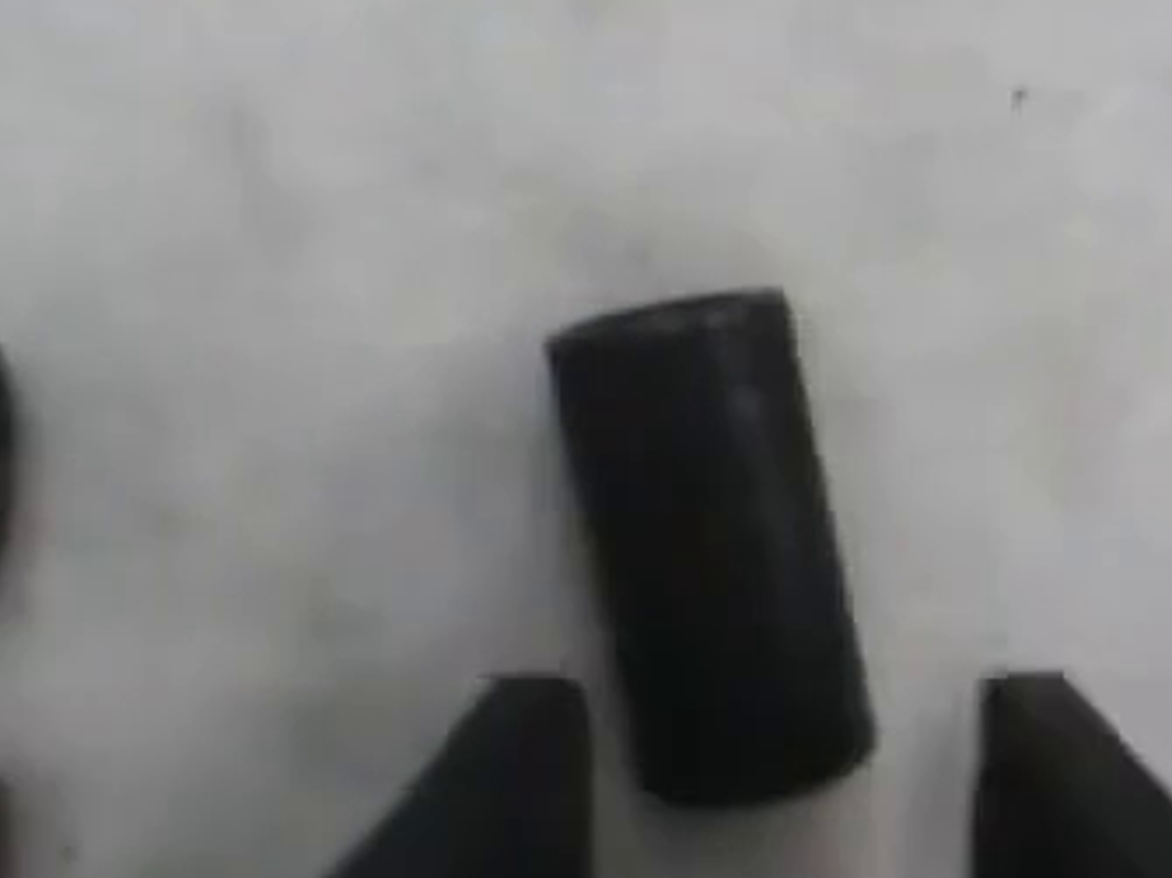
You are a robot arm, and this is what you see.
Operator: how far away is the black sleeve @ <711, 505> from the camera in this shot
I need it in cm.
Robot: about 11.7 centimetres
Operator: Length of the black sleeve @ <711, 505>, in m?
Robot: about 0.036 metres
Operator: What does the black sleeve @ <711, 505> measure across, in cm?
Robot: about 1.7 centimetres
